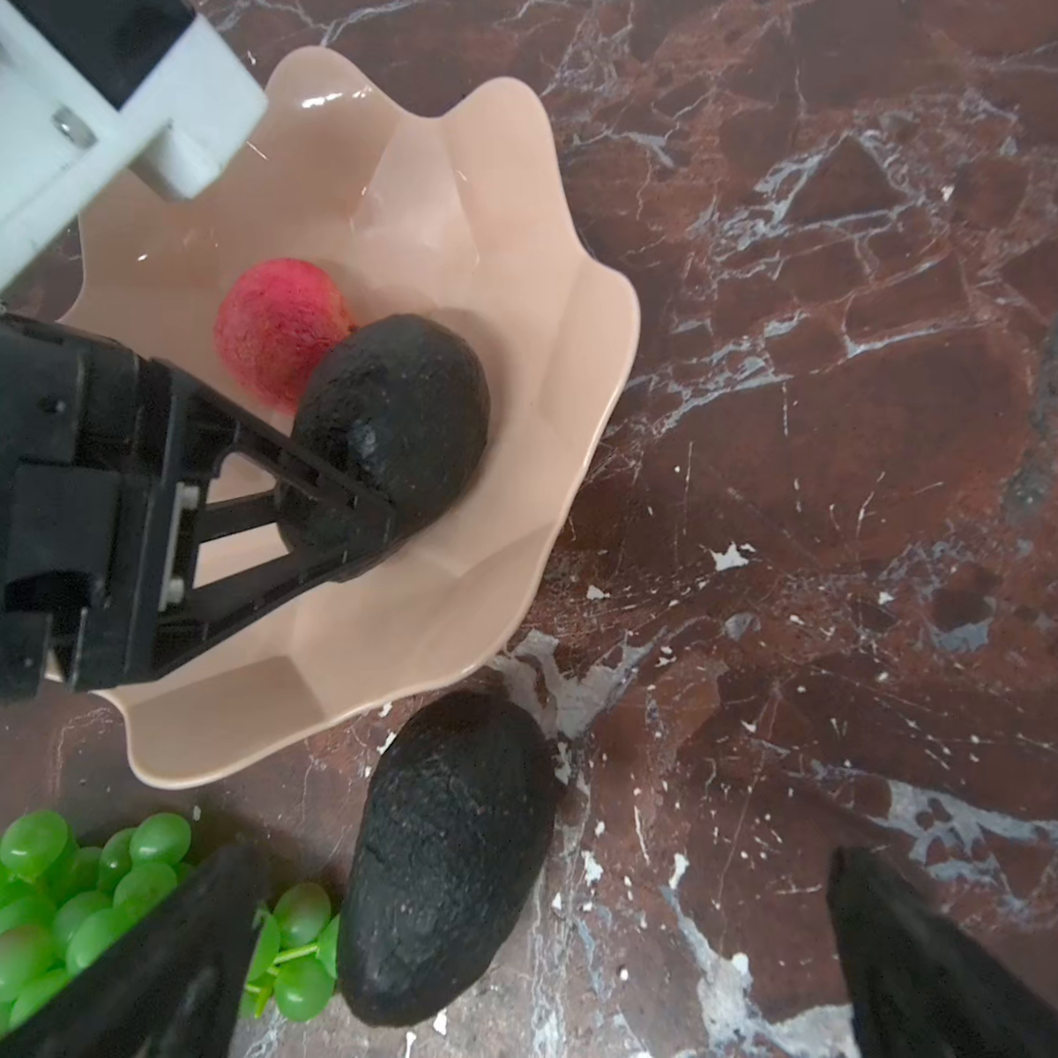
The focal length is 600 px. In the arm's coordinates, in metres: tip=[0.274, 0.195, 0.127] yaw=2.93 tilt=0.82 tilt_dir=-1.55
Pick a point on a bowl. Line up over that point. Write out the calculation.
Bowl: pixel (425, 207)
Spot straight below the gripper: (611, 803)
Gap right in the image ≈ -0.063 m
Gap up in the image ≈ 0.216 m
Image right, in the arm's axes = (cos(yaw), sin(yaw)) = (cos(2.93), sin(2.93)) = (-0.978, 0.210)
Image up, in the arm's axes = (-sin(yaw), cos(yaw)) = (-0.210, -0.978)
Move = gap right × image right + gap up × image up = -0.063 × (-0.978, 0.210) + 0.216 × (-0.210, -0.978) = (0.016, -0.224) m
Goal = tip + move = (0.274, 0.195) + (0.016, -0.224) = (0.290, -0.029) m
Length of the move = √(0.016² + (-0.224)²) = 0.225 m
Lined up before moving (within 0.02 m)? 0.225 ≥ 0.02, so no
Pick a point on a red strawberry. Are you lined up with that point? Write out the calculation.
Red strawberry: pixel (284, 317)
Spot straight below the gripper: (611, 803)
Gap right in the image ≈ -0.106 m
Gap up in the image ≈ 0.157 m
Image right, in the arm's axes = (cos(yaw), sin(yaw)) = (cos(2.93), sin(2.93)) = (-0.978, 0.210)
Image up, in the arm's axes = (-sin(yaw), cos(yaw)) = (-0.210, -0.978)
Move = gap right × image right + gap up × image up = -0.106 × (-0.978, 0.210) + 0.157 × (-0.210, -0.978) = (0.071, -0.176) m
Goal = tip + move = (0.274, 0.195) + (0.071, -0.176) = (0.345, 0.019) m
Length of the move = √(0.071² + (-0.176)²) = 0.190 m
Lined up (within 0.02 m)? 0.190 ≥ 0.02, so no
